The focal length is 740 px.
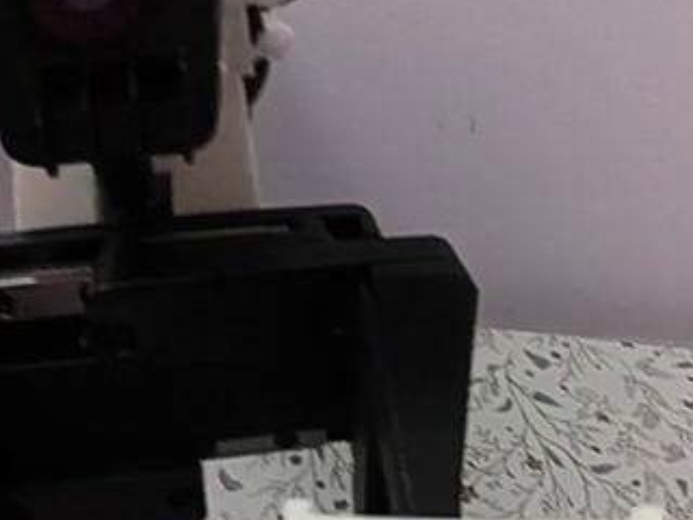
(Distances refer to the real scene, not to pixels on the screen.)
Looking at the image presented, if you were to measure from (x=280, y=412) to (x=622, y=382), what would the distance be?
2.100ft

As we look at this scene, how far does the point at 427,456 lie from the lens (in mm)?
115

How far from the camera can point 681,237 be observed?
0.79 m

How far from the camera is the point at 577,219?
30.47 inches

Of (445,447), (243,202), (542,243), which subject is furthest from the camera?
(542,243)

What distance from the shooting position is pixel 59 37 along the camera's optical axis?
10.0 cm

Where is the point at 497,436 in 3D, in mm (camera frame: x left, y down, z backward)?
(-133, 157, -635)

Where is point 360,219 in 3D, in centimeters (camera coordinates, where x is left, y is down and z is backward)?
(-0.3, -0.8, -15.6)

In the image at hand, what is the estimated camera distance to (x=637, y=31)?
2.166 feet

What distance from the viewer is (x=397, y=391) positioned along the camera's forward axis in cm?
12.1

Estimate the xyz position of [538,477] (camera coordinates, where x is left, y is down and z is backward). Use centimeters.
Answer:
(-16.1, 18.5, -59.5)

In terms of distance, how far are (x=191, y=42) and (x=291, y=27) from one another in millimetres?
583

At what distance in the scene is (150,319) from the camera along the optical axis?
133 millimetres

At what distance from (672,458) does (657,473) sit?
0.03 metres

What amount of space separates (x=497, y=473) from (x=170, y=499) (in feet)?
1.59

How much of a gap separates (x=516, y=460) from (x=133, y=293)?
542 millimetres

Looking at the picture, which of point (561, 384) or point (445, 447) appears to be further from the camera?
point (561, 384)

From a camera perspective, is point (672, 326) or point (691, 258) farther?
point (672, 326)

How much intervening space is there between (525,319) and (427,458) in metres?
0.76

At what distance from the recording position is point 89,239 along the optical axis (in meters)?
0.14

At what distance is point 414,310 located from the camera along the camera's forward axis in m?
0.13

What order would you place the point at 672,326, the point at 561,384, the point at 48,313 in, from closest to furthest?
the point at 48,313 < the point at 561,384 < the point at 672,326

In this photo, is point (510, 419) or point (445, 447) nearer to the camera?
point (445, 447)
